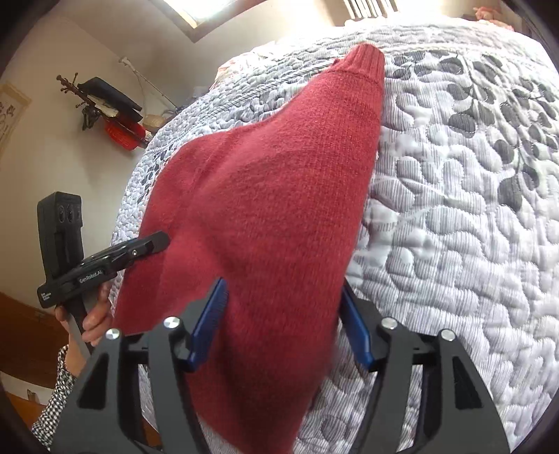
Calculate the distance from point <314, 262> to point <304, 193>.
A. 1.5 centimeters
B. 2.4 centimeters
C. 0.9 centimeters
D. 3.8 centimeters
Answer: D.
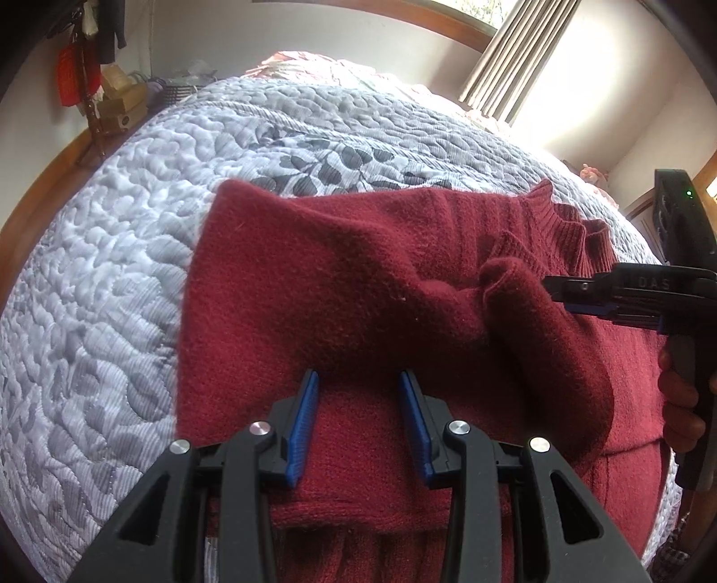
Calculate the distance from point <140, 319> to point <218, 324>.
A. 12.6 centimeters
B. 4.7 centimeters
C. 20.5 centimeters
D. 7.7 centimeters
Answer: B.
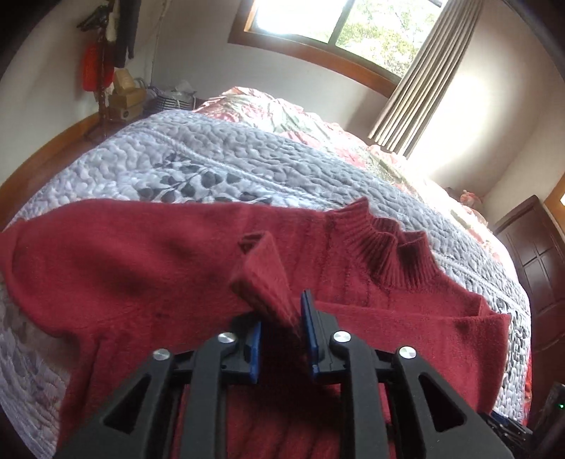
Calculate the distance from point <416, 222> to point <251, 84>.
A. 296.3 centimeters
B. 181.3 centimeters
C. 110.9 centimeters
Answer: B.
